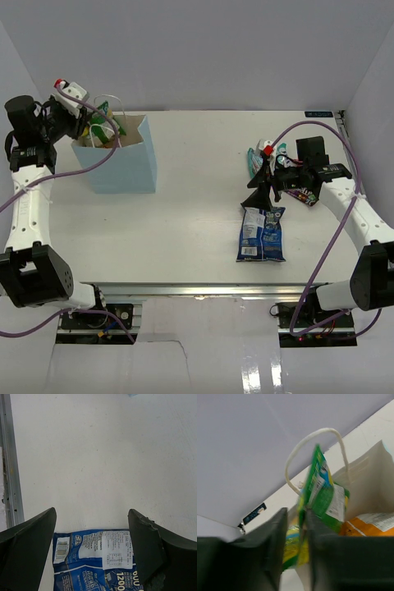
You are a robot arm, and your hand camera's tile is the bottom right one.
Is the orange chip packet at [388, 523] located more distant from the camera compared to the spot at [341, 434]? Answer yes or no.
no
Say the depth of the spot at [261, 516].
23.7 inches
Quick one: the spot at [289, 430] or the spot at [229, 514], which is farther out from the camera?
the spot at [229, 514]
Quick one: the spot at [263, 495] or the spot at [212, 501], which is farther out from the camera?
the spot at [263, 495]
